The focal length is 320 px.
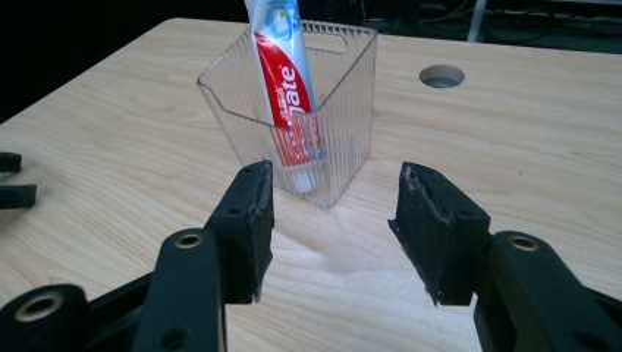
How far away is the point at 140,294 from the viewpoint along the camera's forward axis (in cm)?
6.6

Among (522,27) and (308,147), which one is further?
(522,27)

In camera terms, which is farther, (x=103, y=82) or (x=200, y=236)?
(x=103, y=82)

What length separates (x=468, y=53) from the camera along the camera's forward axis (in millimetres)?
393

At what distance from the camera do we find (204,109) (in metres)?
0.400

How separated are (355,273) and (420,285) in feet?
0.146

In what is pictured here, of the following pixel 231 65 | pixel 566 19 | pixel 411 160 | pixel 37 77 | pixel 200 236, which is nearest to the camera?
pixel 200 236

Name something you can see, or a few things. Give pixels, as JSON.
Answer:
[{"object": "clear container", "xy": [294, 125]}]

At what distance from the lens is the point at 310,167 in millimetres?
232

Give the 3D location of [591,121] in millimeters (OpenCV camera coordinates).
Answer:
(258, -50, 290)

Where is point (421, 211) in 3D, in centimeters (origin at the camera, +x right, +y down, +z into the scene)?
(3.1, 1.0, 8.8)

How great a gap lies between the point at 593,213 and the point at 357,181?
176 mm

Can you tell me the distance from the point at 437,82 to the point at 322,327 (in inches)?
12.18

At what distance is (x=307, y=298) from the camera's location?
0.735ft

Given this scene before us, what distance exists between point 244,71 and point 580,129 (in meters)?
0.303

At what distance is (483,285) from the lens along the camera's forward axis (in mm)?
71

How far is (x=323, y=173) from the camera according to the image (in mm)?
233

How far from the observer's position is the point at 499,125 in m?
0.304
